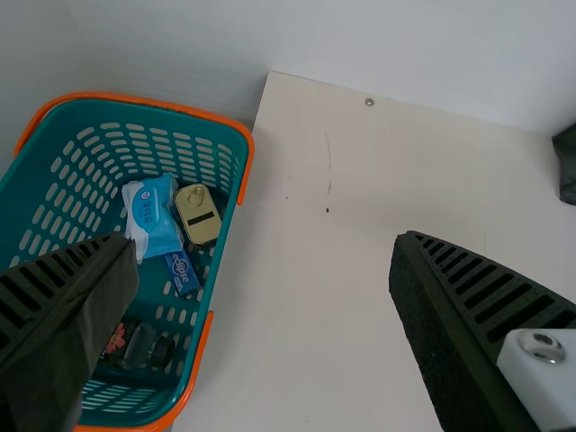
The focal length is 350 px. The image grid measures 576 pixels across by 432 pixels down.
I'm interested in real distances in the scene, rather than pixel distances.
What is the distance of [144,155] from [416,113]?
1.466ft

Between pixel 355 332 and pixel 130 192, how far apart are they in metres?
0.405

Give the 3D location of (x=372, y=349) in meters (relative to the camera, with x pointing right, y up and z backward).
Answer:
(0.101, -0.167, -0.420)

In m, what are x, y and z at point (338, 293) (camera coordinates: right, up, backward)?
(0.064, -0.105, -0.442)

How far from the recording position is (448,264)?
0.094m

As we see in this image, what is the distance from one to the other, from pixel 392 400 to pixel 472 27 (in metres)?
0.475

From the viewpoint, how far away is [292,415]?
1.258 feet

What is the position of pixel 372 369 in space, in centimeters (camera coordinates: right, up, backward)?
(9.9, -18.7, -41.2)

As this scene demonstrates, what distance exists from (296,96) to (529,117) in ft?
1.245

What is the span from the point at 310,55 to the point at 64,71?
403 millimetres

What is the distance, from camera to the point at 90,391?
1.403 feet

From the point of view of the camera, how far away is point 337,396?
39.6 cm

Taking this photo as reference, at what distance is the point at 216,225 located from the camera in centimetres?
55.4

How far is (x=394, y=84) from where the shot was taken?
0.553 m

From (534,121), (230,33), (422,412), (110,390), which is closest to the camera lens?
(422,412)

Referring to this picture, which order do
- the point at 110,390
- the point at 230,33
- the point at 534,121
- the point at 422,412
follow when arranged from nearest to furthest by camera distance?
the point at 422,412 < the point at 110,390 < the point at 230,33 < the point at 534,121

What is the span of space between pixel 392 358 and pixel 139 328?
1.079ft

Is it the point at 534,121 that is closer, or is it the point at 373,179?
the point at 373,179

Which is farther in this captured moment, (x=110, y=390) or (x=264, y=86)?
(x=264, y=86)

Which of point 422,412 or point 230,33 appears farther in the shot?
point 230,33

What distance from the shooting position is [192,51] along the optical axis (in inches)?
22.30

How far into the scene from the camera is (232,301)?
1.393 ft

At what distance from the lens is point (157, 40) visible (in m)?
0.557
